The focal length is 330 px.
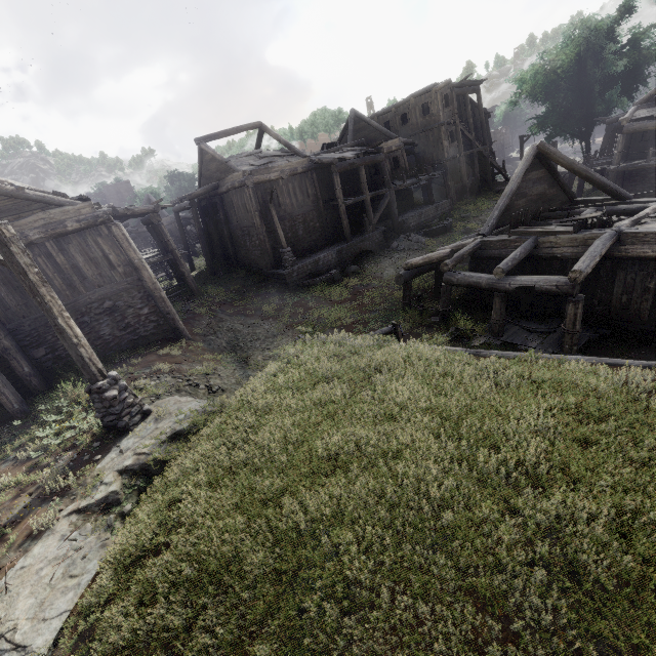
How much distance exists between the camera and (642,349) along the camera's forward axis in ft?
32.8

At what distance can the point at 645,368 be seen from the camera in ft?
17.4

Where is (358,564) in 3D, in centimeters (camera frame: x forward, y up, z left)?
(319, -230, -29)

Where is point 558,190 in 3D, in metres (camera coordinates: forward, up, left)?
(17.00, 7.15, -11.93)

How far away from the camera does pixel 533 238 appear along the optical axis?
1195cm

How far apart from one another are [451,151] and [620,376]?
3031 centimetres

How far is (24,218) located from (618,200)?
77.0ft

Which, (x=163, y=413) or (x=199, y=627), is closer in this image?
(x=199, y=627)

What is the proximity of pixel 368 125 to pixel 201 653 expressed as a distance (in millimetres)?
32459

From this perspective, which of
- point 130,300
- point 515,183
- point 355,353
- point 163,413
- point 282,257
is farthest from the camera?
point 282,257

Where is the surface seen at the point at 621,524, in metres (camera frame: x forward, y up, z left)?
(3.00, -1.80, -2.69)

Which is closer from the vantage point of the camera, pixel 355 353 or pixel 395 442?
pixel 395 442

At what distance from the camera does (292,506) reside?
12.4ft

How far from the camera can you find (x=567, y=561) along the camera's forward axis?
2.88m

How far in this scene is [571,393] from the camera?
446cm

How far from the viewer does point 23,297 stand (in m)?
11.1

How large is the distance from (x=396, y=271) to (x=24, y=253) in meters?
17.4

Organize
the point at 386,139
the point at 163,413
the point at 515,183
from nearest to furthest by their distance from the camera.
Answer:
the point at 163,413
the point at 515,183
the point at 386,139

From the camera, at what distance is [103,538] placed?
536 cm

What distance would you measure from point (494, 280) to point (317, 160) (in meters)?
15.3

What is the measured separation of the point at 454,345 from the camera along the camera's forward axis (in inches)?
480

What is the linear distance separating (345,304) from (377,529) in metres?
14.3

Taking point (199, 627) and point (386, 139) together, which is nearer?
point (199, 627)
